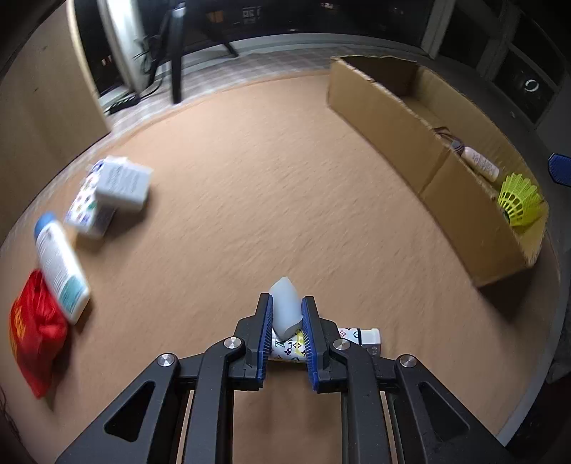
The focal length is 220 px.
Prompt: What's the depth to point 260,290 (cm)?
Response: Maybe 14.3 centimetres.

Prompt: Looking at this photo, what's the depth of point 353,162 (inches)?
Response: I'd estimate 7.4 inches.

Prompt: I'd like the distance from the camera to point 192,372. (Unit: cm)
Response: Its depth is about 6.4 centimetres.

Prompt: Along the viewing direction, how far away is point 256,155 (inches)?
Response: The camera is 7.5 inches from point 256,155.

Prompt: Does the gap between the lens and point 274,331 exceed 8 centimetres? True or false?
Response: true

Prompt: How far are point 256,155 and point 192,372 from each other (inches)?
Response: Approximately 7.1 inches.

